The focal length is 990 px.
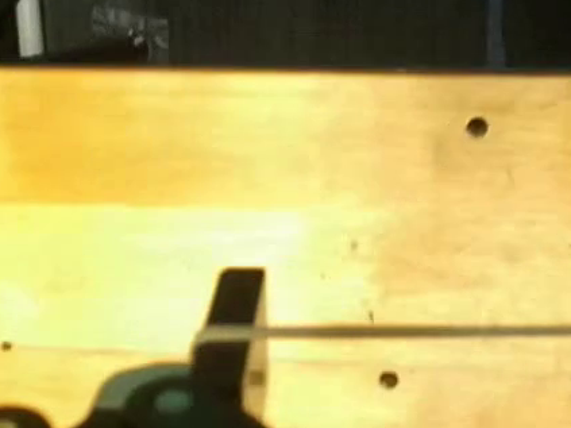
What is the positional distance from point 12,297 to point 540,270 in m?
0.262

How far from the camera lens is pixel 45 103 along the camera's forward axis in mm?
473

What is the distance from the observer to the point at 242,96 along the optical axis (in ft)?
1.491

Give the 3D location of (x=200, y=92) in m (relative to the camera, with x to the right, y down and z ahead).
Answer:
(-0.039, -0.056, 0.458)

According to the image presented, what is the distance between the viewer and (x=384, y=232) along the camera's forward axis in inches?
18.14

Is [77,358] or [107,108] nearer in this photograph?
[107,108]

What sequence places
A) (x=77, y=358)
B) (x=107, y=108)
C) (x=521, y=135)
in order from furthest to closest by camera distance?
(x=77, y=358) → (x=107, y=108) → (x=521, y=135)

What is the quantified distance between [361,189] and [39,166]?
157 mm

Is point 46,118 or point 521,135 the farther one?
point 46,118

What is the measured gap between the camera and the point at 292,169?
46.1cm

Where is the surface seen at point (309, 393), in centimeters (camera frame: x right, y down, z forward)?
(1.2, 8.8, 49.4)

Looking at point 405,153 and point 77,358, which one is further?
point 77,358

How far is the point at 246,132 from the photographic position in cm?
46.0

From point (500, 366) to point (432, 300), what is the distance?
0.152 ft

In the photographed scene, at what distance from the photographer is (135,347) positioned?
506 mm

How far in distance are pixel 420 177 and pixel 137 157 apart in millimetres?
135

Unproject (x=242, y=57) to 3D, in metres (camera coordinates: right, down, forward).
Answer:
(-0.055, -0.203, 1.275)

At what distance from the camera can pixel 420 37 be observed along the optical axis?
1.221m

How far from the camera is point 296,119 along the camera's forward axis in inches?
17.82

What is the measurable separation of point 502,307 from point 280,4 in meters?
0.850

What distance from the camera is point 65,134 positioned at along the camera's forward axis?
0.478 meters

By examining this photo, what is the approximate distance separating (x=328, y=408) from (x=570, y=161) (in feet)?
0.559

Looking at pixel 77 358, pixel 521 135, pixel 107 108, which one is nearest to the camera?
pixel 521 135
